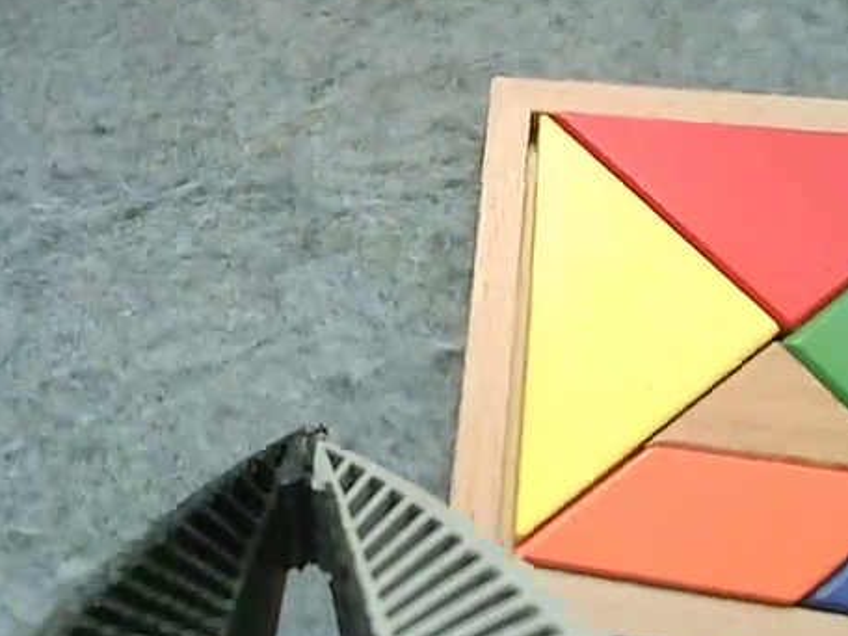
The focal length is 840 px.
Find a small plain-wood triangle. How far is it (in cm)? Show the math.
Pixel: (770, 410)
Edge pixels: (781, 458), (794, 358)
Span in the image = √((794 − 781)² + (458 − 358)²) = 101 px
Real span ≈ 2.0 cm
Distance from the camera = focal length × real span ÷ span in the image = 840 × 2.0 ÷ 101 = 16.6 cm
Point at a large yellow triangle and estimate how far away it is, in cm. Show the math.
Pixel: (638, 326)
Edge pixels: (530, 326), (768, 340)
Span in the image = √((768 − 530)² + (340 − 326)²) = 238 px
Real span ≈ 4.5 cm
Distance from the camera = focal length × real span ÷ span in the image = 840 × 4.5 ÷ 238 = 15.9 cm
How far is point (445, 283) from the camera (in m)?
0.184
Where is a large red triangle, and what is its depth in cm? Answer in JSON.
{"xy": [791, 209], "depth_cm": 17.3}
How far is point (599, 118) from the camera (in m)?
0.187
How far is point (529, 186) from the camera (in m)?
0.184
